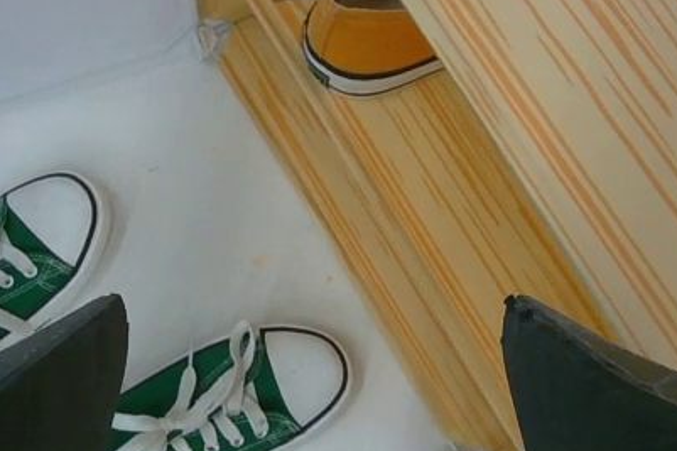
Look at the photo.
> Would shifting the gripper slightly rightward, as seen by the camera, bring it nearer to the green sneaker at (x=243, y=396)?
No
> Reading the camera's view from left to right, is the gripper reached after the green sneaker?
Yes
